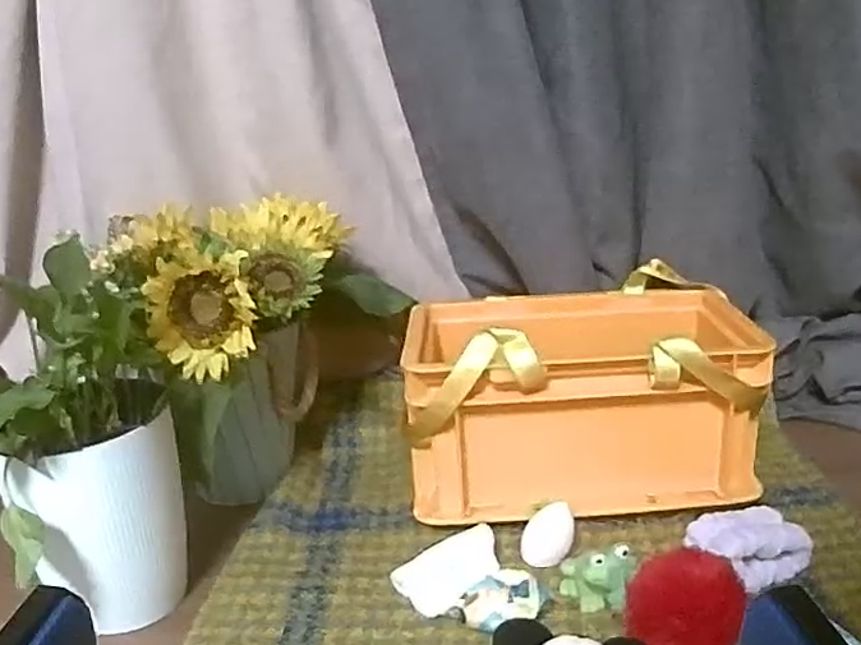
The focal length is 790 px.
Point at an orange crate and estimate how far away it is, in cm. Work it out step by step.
Location: (588, 414)
Edges: (402, 405), (771, 379)
Size in pixels = √((771 − 402)² + (405 − 379)²) = 370 px
Physical size ≈ 28.6 cm
Depth = focal length × physical size / size in pixels = 790 × 28.6 / 370 = 61.1 cm
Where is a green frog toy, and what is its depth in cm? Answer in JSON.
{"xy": [601, 576], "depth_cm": 49.0}
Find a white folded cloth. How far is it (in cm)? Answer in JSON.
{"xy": [450, 570], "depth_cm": 52.5}
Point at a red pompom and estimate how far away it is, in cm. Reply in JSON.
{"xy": [684, 612], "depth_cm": 41.6}
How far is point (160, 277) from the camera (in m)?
0.563
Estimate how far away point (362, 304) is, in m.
0.738
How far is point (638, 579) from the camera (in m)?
0.445
